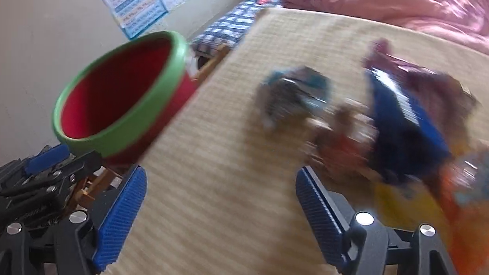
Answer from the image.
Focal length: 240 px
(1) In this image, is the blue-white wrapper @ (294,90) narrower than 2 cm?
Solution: no
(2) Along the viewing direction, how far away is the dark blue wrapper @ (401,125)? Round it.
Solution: 14 cm
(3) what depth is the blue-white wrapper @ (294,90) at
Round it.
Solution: 24 cm
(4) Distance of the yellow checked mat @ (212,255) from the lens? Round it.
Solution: 18 cm
